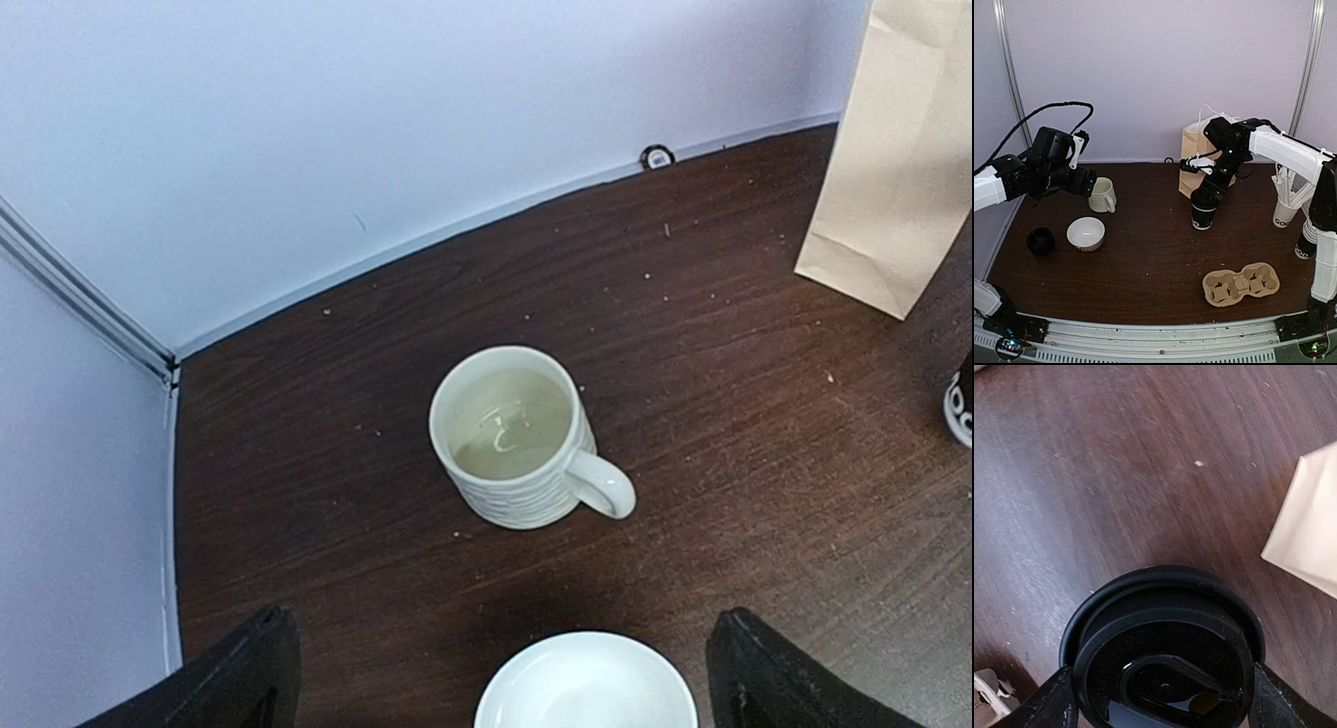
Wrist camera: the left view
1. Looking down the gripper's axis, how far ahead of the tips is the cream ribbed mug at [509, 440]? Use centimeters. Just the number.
24.9
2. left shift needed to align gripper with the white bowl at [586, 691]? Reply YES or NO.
NO.
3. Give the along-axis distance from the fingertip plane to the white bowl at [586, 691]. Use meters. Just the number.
0.104
